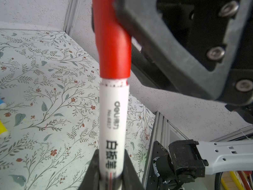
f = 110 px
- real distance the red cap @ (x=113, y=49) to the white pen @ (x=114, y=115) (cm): 2.9
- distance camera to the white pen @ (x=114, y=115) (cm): 5.3
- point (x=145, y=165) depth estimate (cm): 37.4
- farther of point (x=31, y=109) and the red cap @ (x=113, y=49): point (x=31, y=109)
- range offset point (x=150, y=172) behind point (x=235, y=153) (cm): 7.5
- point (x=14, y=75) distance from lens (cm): 27.5
